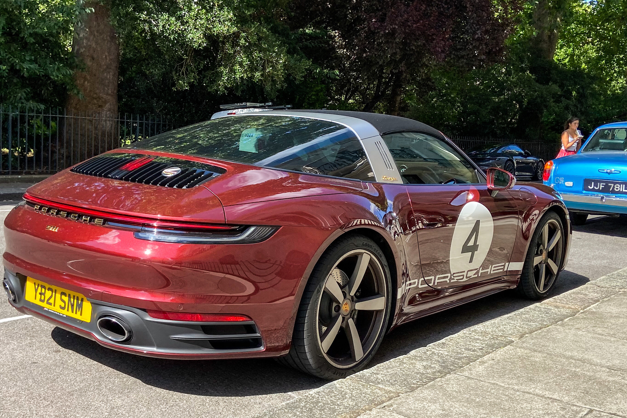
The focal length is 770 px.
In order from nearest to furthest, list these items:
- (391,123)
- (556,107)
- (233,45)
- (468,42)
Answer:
(391,123), (233,45), (468,42), (556,107)

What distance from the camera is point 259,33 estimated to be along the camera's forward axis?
1865cm

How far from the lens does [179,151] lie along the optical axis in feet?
14.1

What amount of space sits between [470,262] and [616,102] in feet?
108

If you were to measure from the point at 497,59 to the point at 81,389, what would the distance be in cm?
2146

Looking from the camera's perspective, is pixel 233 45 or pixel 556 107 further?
pixel 556 107

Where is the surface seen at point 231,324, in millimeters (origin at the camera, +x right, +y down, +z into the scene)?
(-384, 540, 3575)

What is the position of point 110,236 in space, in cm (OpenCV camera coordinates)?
(-94, 13, 354)

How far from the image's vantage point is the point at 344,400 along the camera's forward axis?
343cm

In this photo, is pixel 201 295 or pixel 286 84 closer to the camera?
pixel 201 295

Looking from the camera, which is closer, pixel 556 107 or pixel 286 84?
pixel 286 84

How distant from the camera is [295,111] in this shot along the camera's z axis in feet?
16.8

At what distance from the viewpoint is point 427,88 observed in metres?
25.3

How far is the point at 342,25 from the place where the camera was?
22.1 m

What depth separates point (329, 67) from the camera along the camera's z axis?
22.6m

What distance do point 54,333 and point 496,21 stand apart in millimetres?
20104

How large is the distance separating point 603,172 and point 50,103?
40.0ft

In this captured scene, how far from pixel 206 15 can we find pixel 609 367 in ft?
50.1

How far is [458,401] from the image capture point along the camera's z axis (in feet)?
11.4

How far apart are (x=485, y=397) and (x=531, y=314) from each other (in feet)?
5.98

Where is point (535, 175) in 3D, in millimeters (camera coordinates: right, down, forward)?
(7793, -1156, 26984)

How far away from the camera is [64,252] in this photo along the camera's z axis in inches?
145

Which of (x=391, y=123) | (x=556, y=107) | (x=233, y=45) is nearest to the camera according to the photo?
(x=391, y=123)
